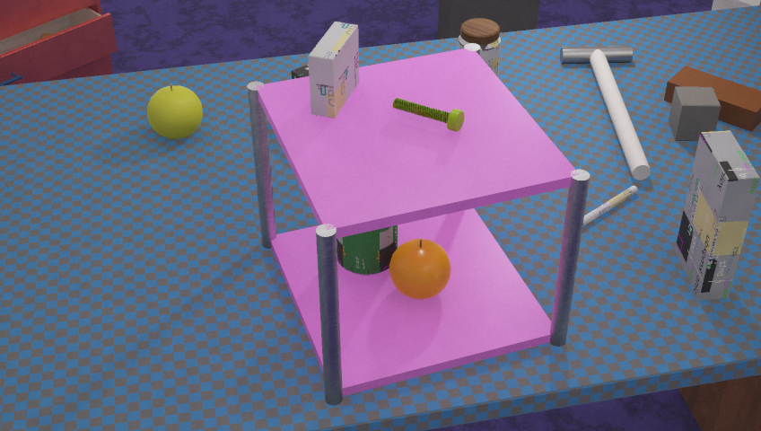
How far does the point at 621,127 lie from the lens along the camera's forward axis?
1493 millimetres

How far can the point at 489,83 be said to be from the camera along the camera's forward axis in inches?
46.84

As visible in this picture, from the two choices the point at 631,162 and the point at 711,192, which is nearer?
the point at 711,192

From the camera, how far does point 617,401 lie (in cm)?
236.7

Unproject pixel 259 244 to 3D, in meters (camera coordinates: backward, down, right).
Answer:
(-1.329, 0.037, -0.151)

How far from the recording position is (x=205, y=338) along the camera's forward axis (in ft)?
3.930

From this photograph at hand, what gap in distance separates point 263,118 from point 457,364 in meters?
0.352

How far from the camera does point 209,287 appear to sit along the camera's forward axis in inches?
49.84

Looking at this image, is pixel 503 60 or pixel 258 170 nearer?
pixel 258 170

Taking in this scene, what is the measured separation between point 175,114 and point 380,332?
0.483 metres

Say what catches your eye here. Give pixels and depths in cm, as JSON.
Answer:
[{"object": "block", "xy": [693, 112], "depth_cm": 147.6}, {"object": "bolt", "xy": [432, 113], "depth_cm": 111.5}]

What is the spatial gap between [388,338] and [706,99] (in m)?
0.618

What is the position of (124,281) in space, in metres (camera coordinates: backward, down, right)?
(-1.275, 0.079, -0.309)

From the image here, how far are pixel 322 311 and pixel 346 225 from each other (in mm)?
100

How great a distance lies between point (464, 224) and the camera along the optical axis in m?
1.339

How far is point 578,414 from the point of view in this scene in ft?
7.671

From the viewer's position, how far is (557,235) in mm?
1341

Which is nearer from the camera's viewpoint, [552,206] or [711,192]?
[711,192]
